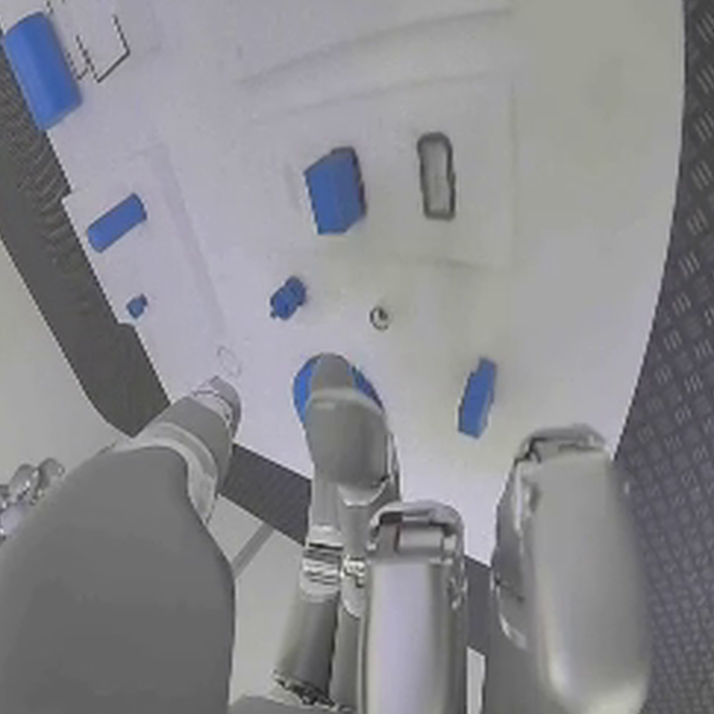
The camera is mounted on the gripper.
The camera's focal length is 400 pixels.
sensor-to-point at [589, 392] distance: 6 inches
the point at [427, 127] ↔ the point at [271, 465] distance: 11 inches
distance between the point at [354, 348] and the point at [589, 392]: 5 inches
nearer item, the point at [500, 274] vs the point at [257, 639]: the point at [500, 274]
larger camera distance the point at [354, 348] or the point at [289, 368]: the point at [289, 368]
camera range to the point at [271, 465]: 14 inches
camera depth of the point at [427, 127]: 5 inches
